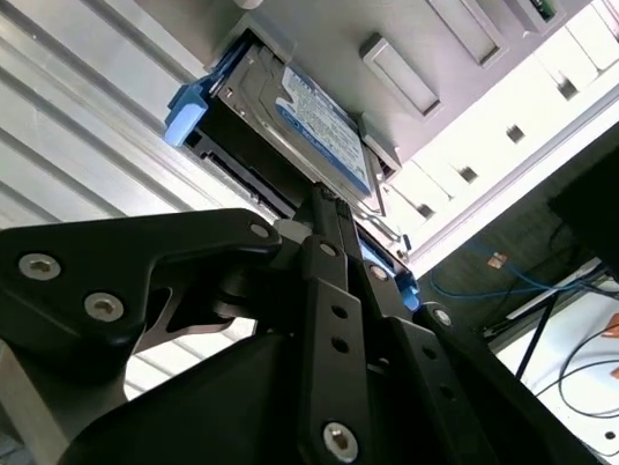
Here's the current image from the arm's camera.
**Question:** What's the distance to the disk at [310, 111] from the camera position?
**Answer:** The z-distance from the camera to the disk at [310, 111] is 8.8in.

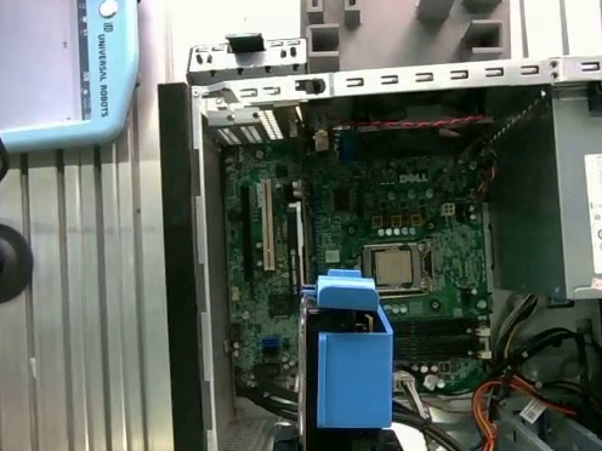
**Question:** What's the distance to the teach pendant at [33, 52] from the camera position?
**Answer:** The z-distance from the camera to the teach pendant at [33, 52] is 19.1in.

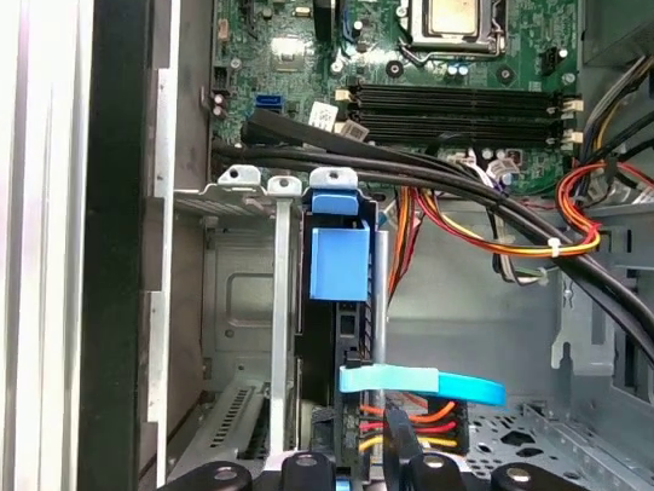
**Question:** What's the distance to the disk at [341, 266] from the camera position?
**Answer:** The z-distance from the camera to the disk at [341, 266] is 6.8in.

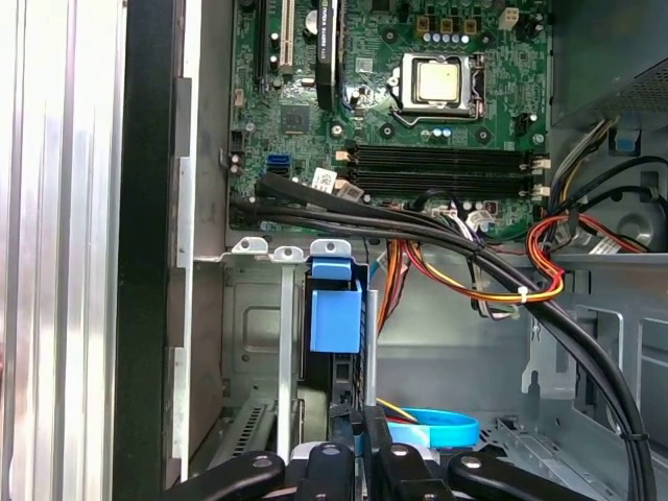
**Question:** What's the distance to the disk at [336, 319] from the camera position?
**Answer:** The z-distance from the camera to the disk at [336, 319] is 6.9in.

